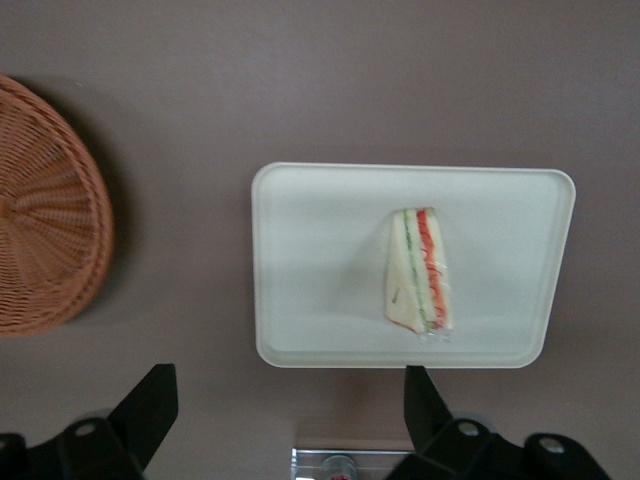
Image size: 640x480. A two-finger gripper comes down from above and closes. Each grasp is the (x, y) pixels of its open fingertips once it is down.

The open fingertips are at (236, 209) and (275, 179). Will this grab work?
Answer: No

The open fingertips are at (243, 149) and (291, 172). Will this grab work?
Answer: No

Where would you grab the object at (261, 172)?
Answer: [[241, 196], [268, 206]]

